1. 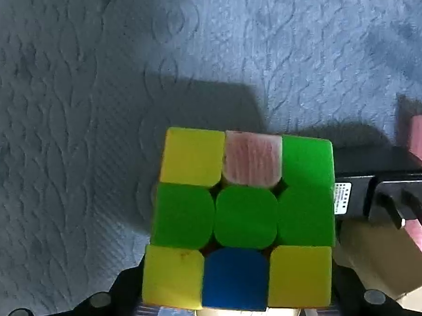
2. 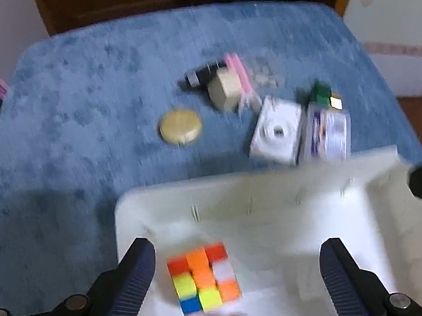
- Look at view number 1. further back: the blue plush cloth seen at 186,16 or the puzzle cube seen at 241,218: blue plush cloth
